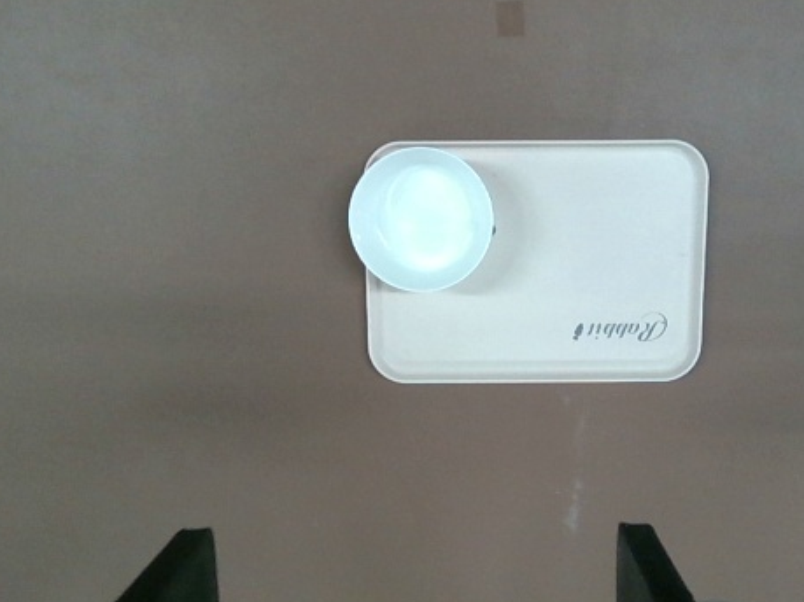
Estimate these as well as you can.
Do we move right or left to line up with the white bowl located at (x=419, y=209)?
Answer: Left, as far as I can tell.
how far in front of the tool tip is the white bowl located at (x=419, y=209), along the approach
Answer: Roughly 17.1 inches ahead of the tips.
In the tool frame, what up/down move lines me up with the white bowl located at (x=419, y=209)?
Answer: You'd move 3.5 inches up.
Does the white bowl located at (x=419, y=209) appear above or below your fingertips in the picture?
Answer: In the picture, the white bowl located at (x=419, y=209) is above the fingertips.
